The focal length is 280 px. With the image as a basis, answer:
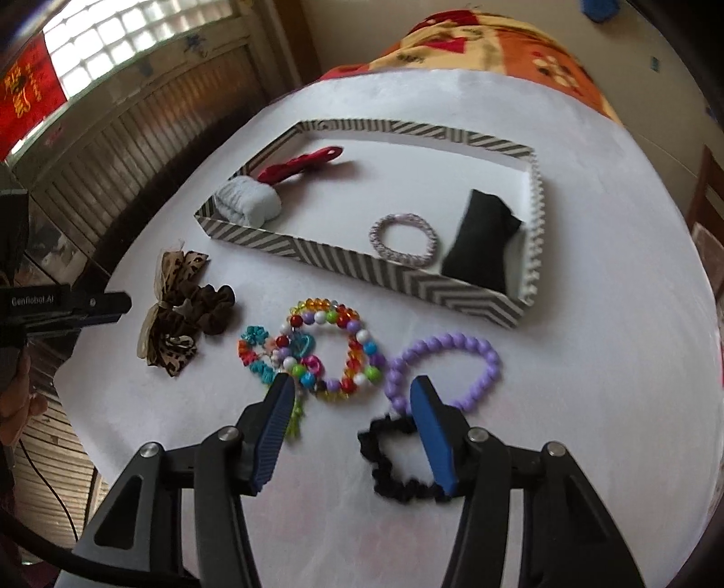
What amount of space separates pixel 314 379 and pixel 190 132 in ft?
2.029

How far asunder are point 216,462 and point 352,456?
113 millimetres

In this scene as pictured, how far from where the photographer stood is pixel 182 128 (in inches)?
16.78

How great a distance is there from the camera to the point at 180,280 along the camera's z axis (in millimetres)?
245

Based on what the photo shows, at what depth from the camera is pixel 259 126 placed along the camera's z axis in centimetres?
44.7

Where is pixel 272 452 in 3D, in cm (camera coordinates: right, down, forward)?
(-2.7, 4.9, 8.4)

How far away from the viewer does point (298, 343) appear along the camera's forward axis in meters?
0.199

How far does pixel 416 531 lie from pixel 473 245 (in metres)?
0.193

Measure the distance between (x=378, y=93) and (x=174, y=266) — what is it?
0.414 m

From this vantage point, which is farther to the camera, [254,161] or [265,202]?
[254,161]

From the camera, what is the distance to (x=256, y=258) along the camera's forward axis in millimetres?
255

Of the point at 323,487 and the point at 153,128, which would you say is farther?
the point at 153,128

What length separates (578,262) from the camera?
0.188 m

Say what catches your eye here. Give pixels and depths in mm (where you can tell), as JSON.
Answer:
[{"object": "striped tray", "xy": [362, 267], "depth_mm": 198}, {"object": "beaded bracelets", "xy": [331, 348]}]

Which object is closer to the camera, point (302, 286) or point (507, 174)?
point (302, 286)

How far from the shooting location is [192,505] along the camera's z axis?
0.149 metres

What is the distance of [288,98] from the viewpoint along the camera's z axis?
1.461 ft

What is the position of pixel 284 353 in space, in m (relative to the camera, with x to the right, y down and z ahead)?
(-0.045, 0.031, 0.186)
